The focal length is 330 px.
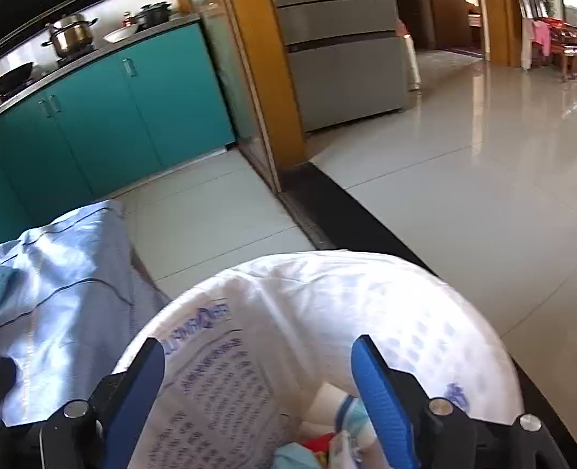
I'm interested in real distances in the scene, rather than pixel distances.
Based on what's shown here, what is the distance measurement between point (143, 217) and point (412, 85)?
6.503 ft

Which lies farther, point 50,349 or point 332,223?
point 332,223

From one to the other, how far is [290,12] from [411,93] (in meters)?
1.182

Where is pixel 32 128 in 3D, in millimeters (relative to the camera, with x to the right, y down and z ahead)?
(-1299, -582, 1282)

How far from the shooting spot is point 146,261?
1164 mm

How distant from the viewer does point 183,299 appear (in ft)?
0.877

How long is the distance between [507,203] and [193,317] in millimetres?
1235

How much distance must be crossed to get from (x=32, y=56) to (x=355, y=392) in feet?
7.800

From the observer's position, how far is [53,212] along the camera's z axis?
5.082 feet

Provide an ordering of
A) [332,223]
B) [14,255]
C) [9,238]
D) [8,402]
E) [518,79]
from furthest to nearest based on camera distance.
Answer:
[518,79]
[9,238]
[332,223]
[14,255]
[8,402]

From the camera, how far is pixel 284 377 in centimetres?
34.2

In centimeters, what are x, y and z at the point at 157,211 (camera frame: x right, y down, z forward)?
(-60.3, -11.1, 145.1)

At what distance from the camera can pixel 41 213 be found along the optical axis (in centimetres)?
151.6

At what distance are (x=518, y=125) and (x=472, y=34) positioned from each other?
3402 mm

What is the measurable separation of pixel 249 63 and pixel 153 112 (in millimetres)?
773

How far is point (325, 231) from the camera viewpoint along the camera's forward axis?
1088mm

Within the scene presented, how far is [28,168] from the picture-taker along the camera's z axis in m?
1.366

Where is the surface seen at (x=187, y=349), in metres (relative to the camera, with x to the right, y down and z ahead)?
(-0.086, 0.099, 0.265)

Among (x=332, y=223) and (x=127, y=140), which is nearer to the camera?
(x=332, y=223)

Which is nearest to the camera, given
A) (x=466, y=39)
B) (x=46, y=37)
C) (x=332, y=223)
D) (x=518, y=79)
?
(x=332, y=223)

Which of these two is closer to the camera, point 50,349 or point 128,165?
point 50,349

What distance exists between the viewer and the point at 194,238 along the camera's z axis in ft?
4.006

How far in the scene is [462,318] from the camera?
205 mm
